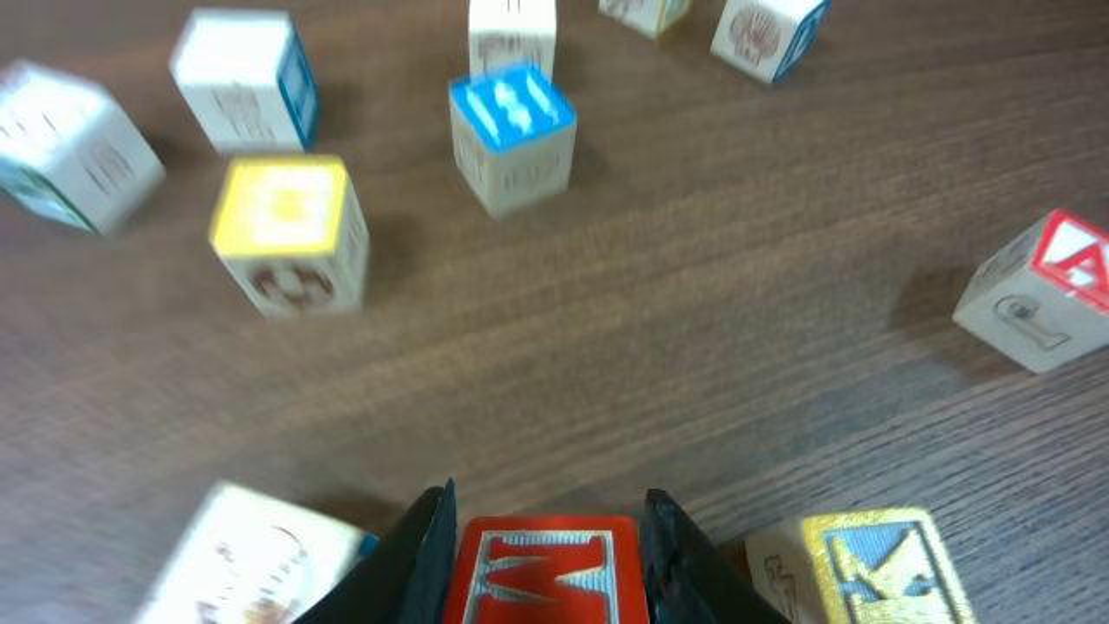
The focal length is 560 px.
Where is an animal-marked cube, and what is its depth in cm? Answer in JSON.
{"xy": [513, 118], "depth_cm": 17.1}
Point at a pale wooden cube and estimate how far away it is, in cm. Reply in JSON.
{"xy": [1033, 304], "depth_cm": 16.0}
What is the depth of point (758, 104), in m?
0.230
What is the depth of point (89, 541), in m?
0.133
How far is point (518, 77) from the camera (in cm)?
18.0
